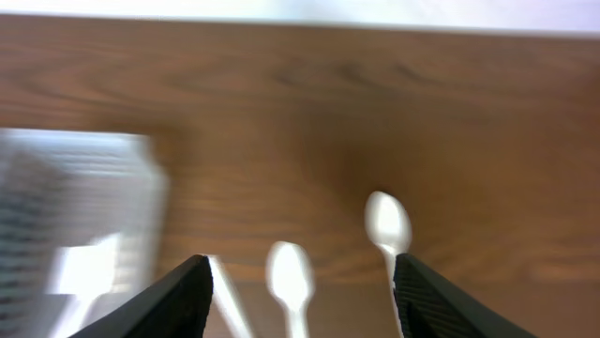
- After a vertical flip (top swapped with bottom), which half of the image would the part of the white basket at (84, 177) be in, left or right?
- Left.
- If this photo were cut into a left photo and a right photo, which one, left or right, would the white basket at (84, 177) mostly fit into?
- Left.
